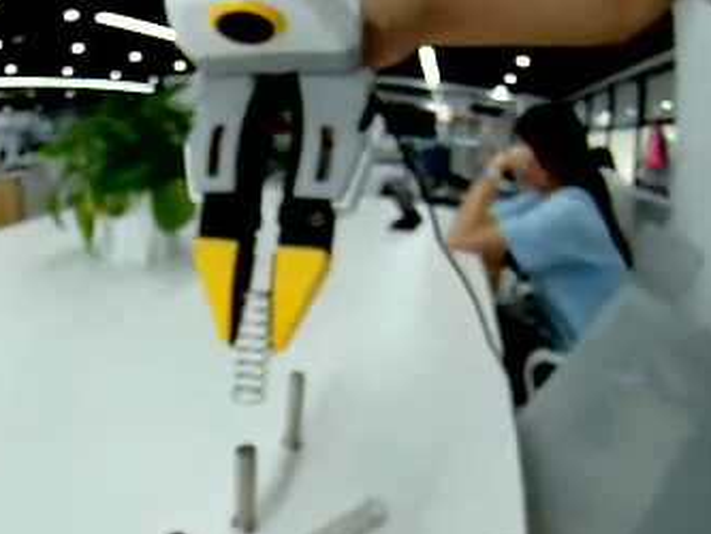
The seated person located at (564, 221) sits 95.7 centimeters from the camera.
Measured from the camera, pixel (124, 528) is 20.1 centimeters away.
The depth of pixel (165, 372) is 38.0 centimeters.
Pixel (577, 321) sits 98.7 centimeters from the camera.
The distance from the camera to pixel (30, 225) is 99.7 centimeters.
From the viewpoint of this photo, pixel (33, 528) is 17.9 centimeters away.
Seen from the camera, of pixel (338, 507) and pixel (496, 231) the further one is pixel (496, 231).
